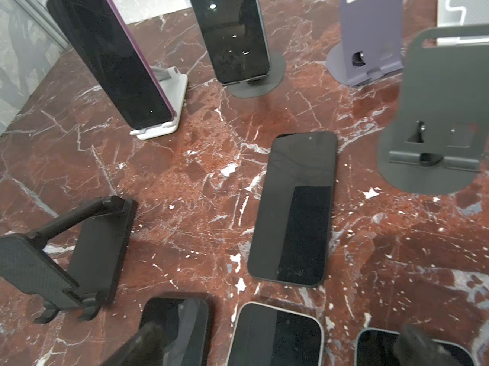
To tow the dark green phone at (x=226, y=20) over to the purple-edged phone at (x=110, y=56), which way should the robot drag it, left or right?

Left.

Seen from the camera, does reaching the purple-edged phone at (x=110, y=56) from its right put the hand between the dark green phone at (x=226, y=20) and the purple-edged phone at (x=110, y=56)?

Yes.

